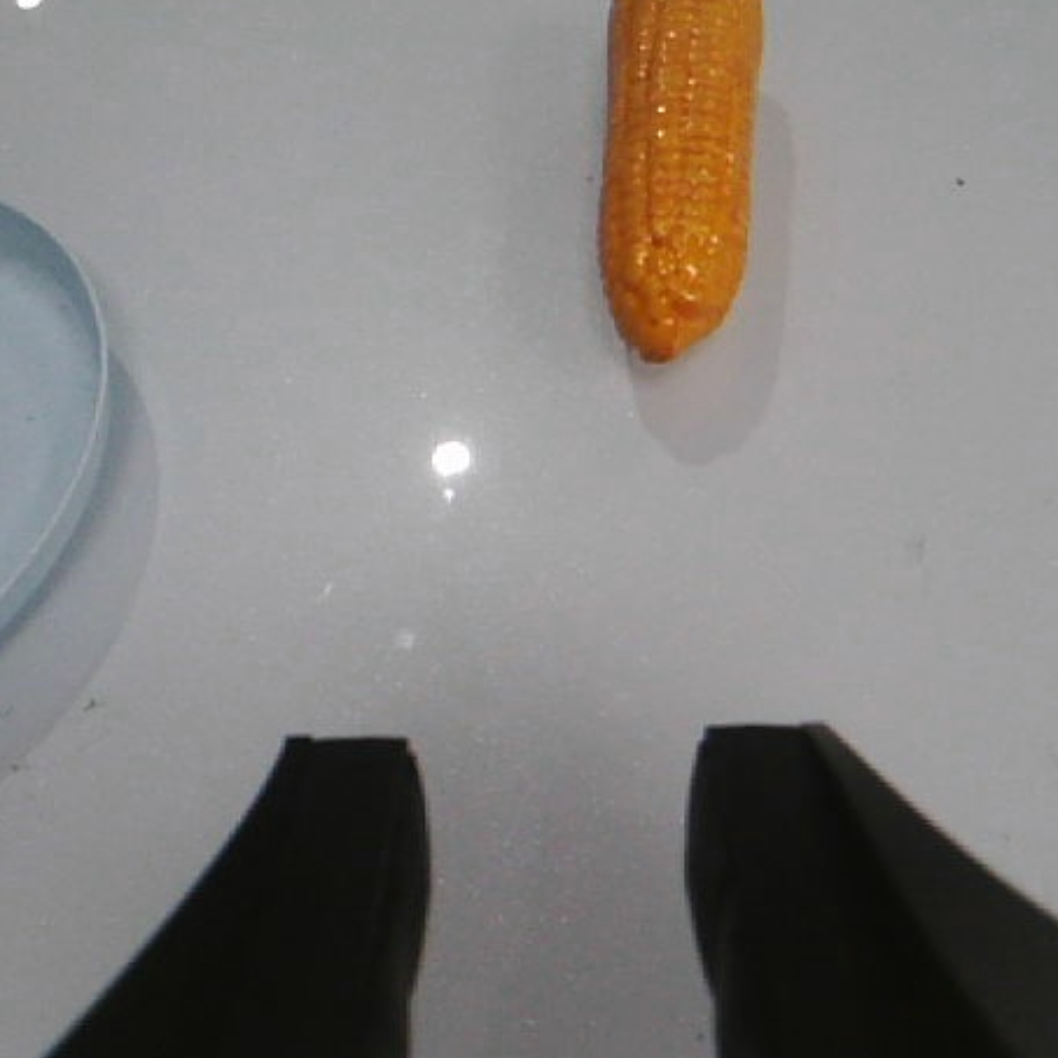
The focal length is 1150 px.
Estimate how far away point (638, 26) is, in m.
0.32
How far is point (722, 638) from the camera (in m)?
0.27
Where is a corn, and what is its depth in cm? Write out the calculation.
Pixel: (687, 29)
Edges: (605, 161), (747, 169)
Span in pixels = √((747 − 605)² + (169 − 161)²) = 142 px
Real span ≈ 3.7 cm
Distance from the camera = focal length × real span ÷ span in pixels = 1150 × 3.7 ÷ 142 = 30.0 cm
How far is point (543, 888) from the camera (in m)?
0.25
